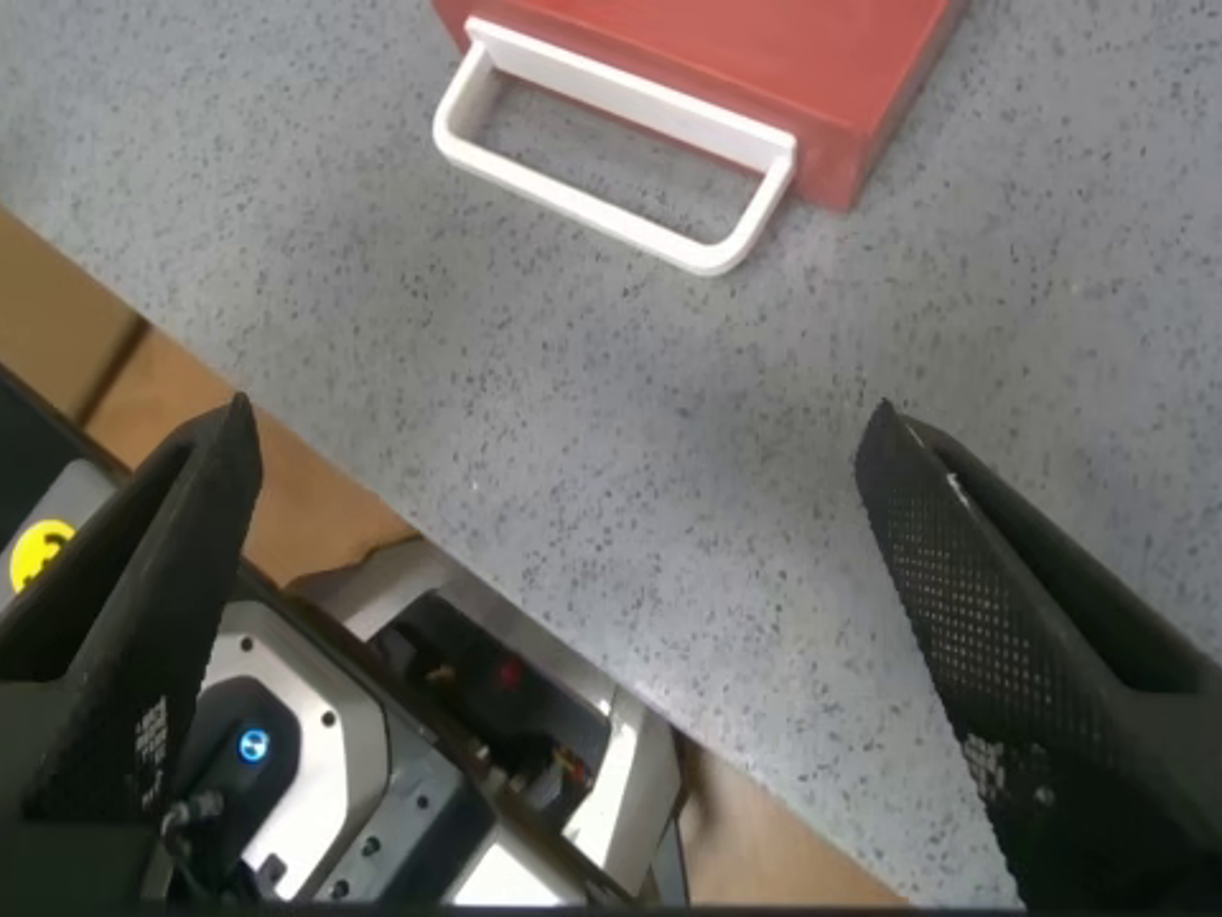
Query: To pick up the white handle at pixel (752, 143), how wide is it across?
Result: roughly 5.7 centimeters
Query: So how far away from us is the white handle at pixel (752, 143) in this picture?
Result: That's 31.3 centimeters.
